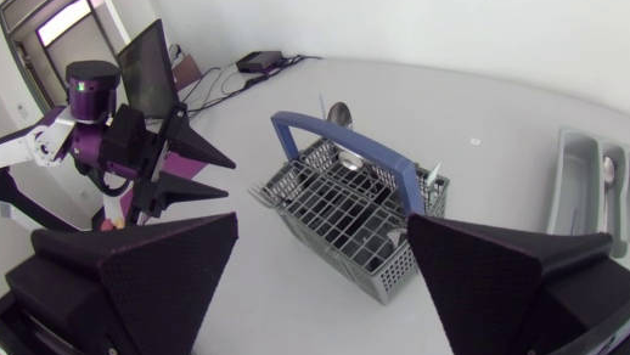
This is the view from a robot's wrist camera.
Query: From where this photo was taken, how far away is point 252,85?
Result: 105.3 centimetres from the camera.
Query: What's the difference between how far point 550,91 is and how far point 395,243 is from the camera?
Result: 20.4 centimetres farther.
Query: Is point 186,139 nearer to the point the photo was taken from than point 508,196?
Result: yes
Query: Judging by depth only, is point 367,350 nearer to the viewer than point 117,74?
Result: no
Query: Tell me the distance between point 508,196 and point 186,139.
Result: It's about 47.0 centimetres.
